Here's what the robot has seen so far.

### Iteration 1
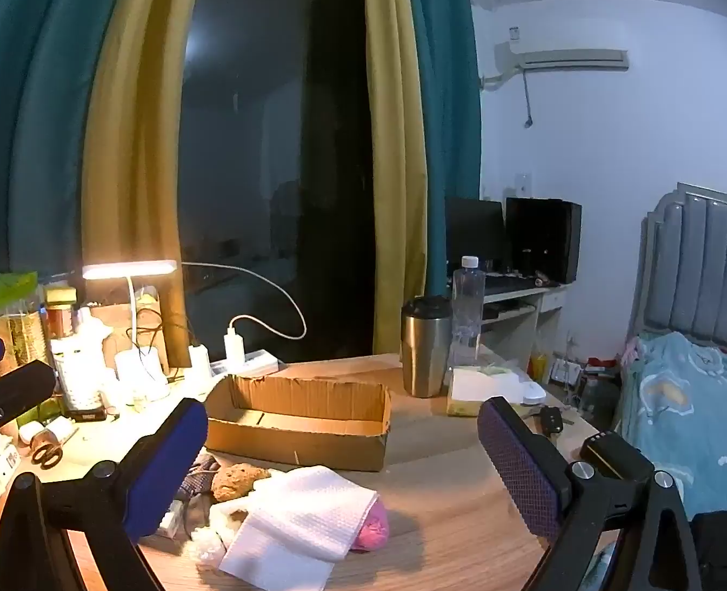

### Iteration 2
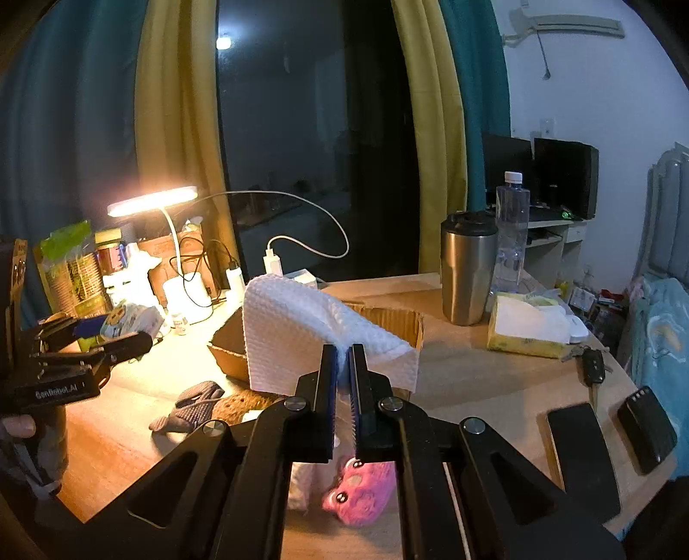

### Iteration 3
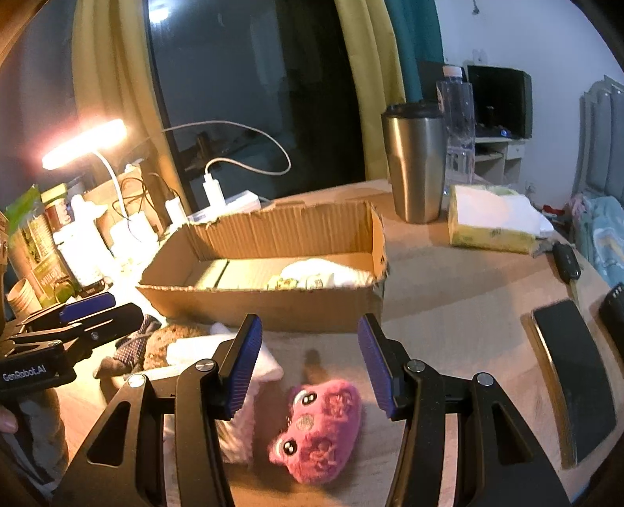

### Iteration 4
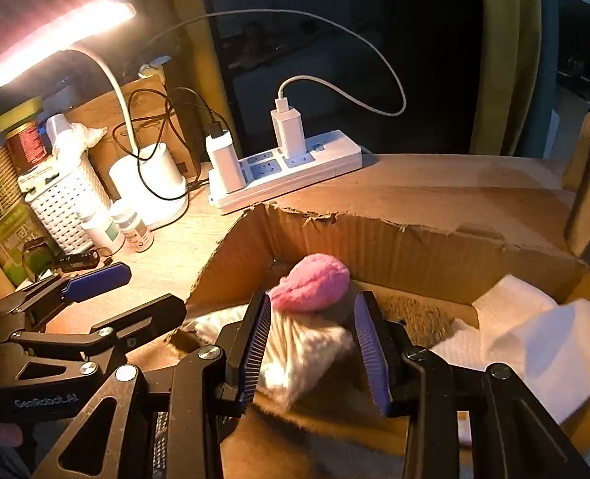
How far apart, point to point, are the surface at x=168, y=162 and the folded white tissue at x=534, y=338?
The direct distance between the surface at x=168, y=162 and the folded white tissue at x=534, y=338 works out to 40.7 cm.

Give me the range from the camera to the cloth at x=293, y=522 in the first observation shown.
In camera coordinates, the cloth at x=293, y=522 in the first observation shown has a depth of 26.5 cm.

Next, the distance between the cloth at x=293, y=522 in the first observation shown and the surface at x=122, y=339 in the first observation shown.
From the cloth at x=293, y=522 in the first observation shown to the surface at x=122, y=339 in the first observation shown it is 51.1 cm.

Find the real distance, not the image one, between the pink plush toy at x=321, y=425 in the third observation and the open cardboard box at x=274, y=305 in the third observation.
The pink plush toy at x=321, y=425 in the third observation and the open cardboard box at x=274, y=305 in the third observation are 10.2 cm apart.

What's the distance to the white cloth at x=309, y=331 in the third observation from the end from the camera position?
Measured from the camera, the white cloth at x=309, y=331 in the third observation from the end is 13.4 cm away.

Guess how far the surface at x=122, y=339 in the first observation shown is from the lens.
The surface at x=122, y=339 in the first observation shown sits 53.3 cm from the camera.

